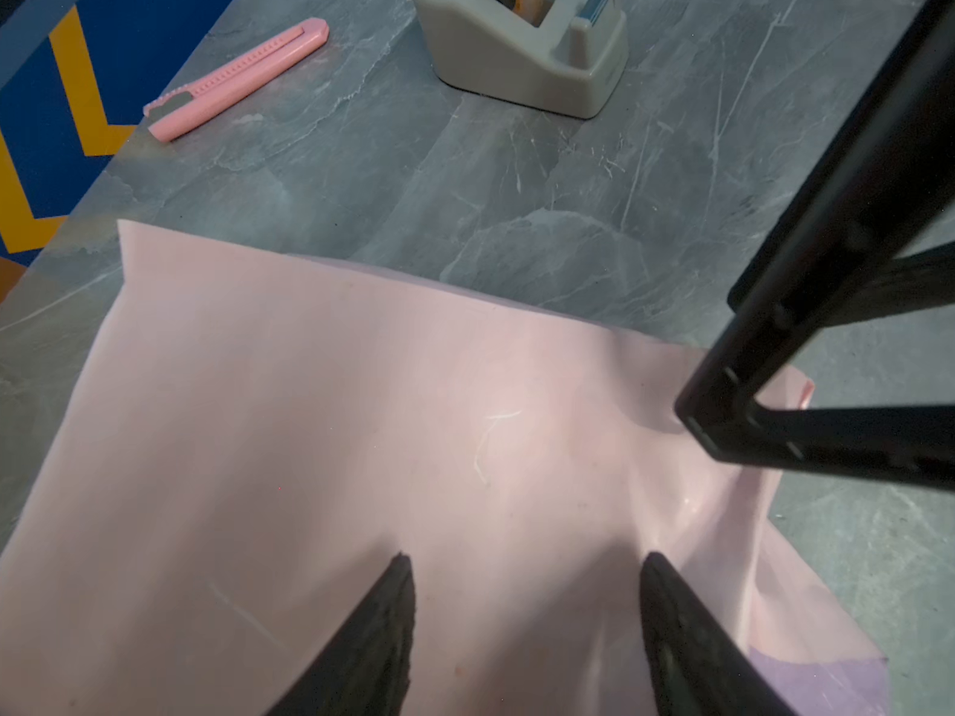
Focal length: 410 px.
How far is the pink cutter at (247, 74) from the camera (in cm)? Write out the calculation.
Real size ~ 13.9 cm
Edge pixels: (149, 127), (328, 32)
Apparent size = sqrt((328 - 149)**2 + (127 - 32)**2) = 203 px
Depth = focal length * real size / apparent size = 410 * 13.9 / 203 = 28.1 cm
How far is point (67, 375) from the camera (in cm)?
25.2
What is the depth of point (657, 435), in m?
0.104
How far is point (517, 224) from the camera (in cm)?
22.4
